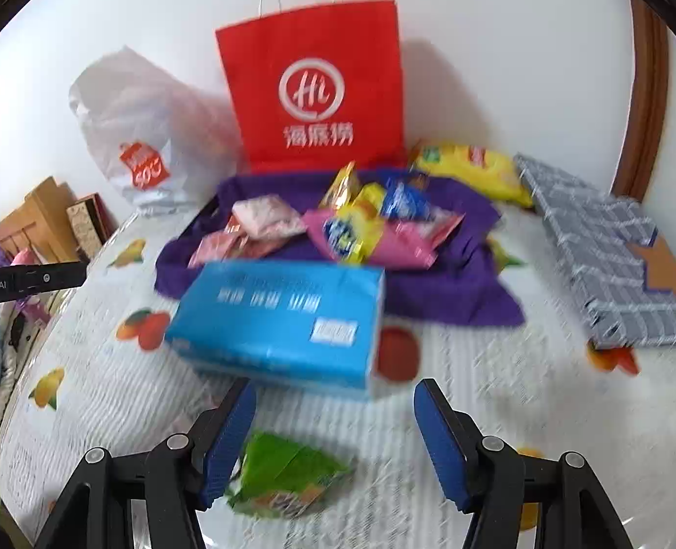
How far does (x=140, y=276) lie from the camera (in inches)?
13.63

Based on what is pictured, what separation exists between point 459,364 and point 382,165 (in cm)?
27.8

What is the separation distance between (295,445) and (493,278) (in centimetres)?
20.7

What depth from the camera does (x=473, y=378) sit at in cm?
20.9

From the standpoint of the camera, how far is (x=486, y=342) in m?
0.230

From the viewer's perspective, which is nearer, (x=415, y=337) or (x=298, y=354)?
(x=298, y=354)

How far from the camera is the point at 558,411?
0.566ft

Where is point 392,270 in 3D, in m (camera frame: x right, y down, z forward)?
(0.050, -0.004, 0.276)

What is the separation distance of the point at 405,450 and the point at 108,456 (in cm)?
17.9

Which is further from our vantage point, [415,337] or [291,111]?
[291,111]

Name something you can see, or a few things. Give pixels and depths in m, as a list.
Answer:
- green packet (288, 477): 0.129 m
- purple cloth (452, 286): 0.231 m
- fruit-print tablecloth (500, 389): 0.197 m

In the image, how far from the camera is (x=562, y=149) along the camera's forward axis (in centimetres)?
40.2

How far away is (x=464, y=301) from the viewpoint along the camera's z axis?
9.18 inches

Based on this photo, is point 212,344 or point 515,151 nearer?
point 212,344

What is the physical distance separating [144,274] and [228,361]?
0.248 m

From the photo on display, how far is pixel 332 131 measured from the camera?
367 millimetres

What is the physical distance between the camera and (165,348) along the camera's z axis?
0.258 meters

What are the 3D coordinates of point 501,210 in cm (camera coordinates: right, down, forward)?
(22.5, -9.3, 36.8)
